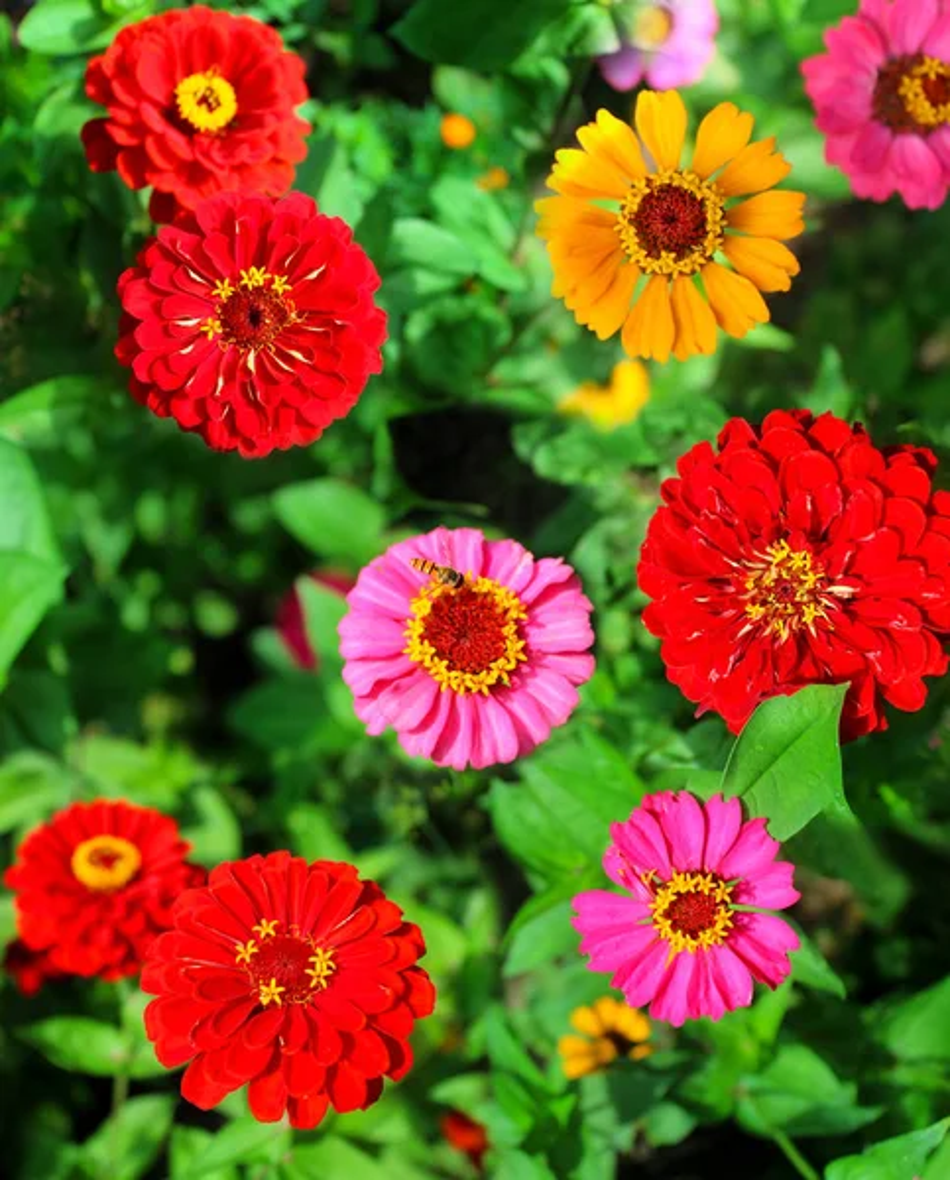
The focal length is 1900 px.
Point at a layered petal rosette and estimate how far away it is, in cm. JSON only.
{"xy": [286, 988], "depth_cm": 39.1}
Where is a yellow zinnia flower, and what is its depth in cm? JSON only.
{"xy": [669, 229], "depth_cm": 42.7}
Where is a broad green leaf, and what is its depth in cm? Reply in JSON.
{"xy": [789, 760], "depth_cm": 38.9}
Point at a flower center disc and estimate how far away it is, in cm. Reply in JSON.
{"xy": [467, 634], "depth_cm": 41.4}
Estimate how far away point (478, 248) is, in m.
0.51
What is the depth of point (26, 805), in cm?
52.0
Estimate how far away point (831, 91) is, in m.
0.47
